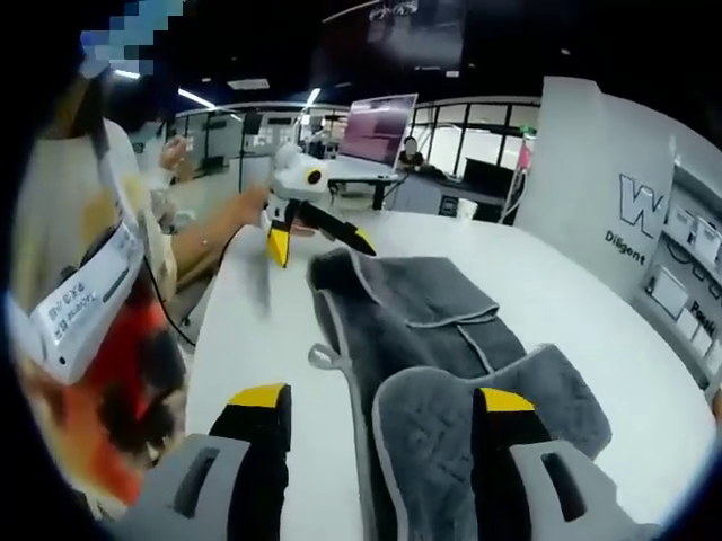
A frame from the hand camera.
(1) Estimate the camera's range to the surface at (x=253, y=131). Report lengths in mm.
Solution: The camera is 2574 mm from the surface at (x=253, y=131).
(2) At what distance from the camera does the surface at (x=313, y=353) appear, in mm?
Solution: The surface at (x=313, y=353) sits about 235 mm away.
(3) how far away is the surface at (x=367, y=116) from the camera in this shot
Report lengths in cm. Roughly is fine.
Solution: Depth: 66 cm.
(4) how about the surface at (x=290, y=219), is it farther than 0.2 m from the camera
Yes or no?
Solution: yes
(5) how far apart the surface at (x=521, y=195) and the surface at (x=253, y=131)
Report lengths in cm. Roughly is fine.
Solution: ~360 cm
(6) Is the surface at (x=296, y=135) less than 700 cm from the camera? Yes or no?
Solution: yes
